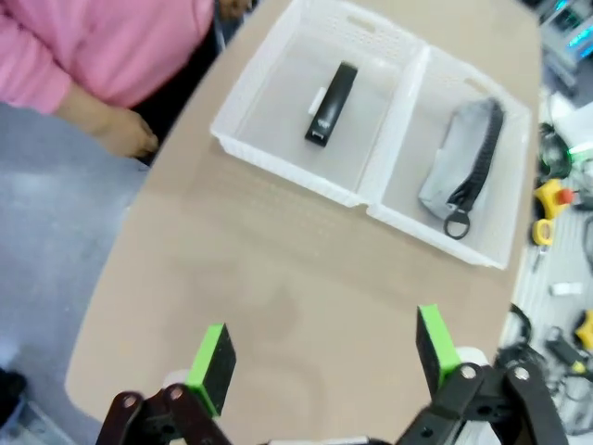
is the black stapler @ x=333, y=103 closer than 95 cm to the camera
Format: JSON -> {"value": true}
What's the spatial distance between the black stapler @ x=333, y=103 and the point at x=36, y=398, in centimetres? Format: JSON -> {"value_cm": 173}
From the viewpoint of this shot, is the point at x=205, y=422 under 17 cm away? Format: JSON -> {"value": true}
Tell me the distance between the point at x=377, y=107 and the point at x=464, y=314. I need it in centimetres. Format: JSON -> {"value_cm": 35}
